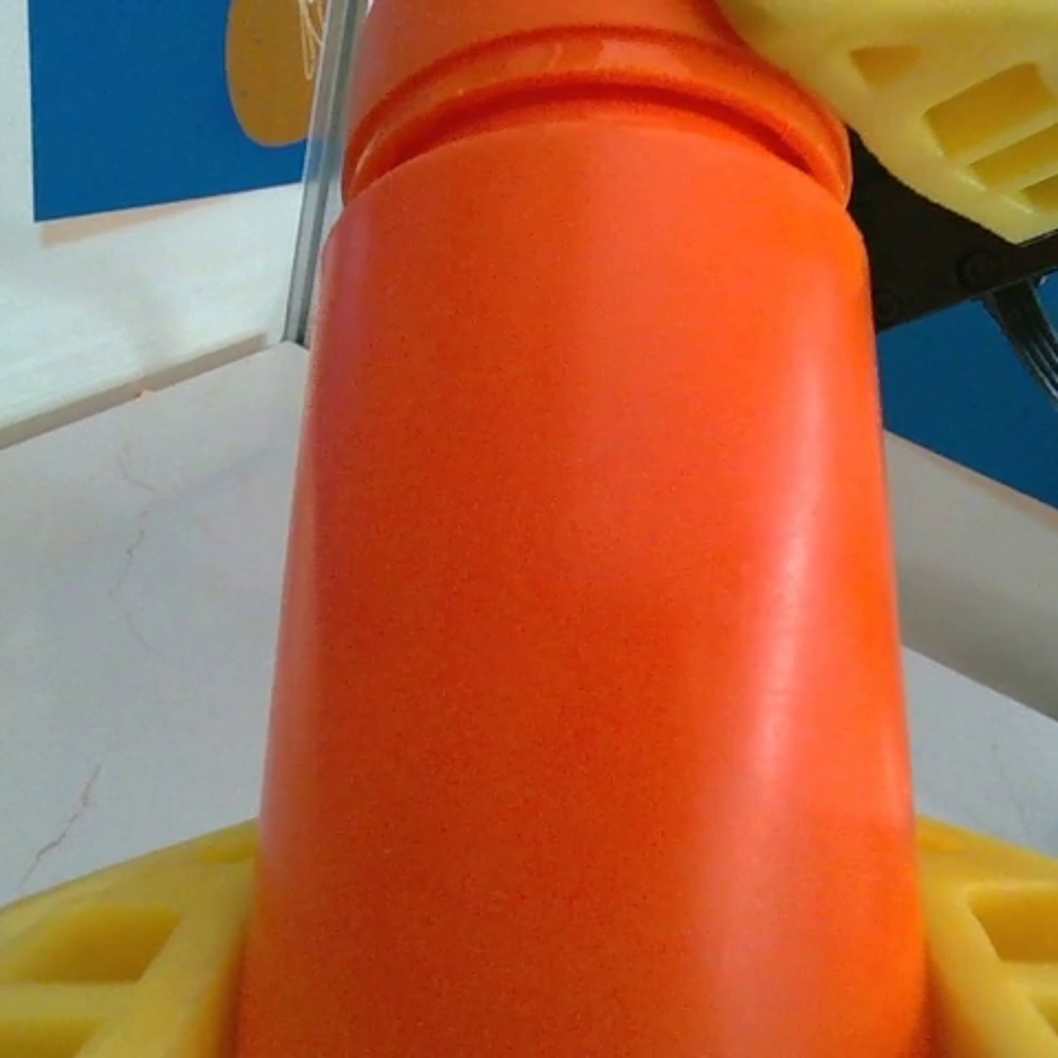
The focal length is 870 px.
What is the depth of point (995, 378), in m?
0.61
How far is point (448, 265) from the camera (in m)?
0.07
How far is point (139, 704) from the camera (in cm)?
40.6
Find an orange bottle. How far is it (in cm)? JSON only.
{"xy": [587, 810], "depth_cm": 5.5}
